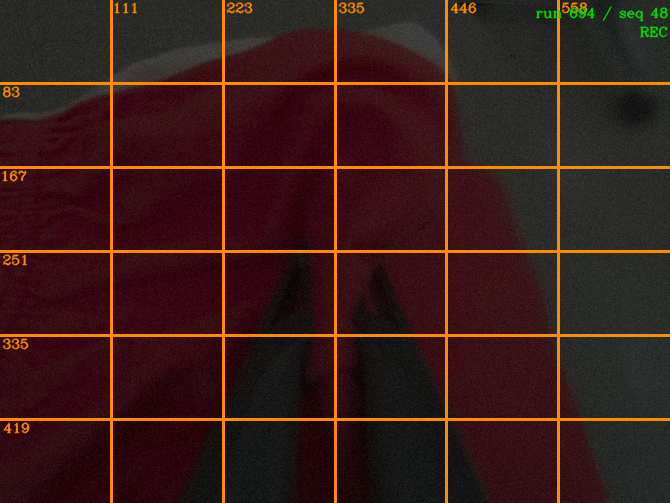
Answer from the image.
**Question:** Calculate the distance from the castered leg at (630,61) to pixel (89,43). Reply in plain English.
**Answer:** Straight line: 88.1 centimetres.

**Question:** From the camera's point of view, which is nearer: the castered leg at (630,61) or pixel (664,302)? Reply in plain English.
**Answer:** Looks like pixel (664,302).

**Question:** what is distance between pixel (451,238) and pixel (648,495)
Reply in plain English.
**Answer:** approx 13.0 centimetres

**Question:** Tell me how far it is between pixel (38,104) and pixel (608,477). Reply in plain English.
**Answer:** Straight line: 28.4 centimetres.

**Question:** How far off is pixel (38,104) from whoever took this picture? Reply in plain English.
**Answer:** 19.0 centimetres from the camera.

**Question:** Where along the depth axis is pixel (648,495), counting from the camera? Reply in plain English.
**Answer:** About 19.5 centimetres from the camera.

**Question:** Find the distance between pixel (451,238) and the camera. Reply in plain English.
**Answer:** Close to 20.6 centimetres.

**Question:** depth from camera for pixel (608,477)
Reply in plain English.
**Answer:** The camera is 19.3 centimetres from pixel (608,477).

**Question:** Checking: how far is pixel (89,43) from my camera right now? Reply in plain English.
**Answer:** 20.7 centimetres.

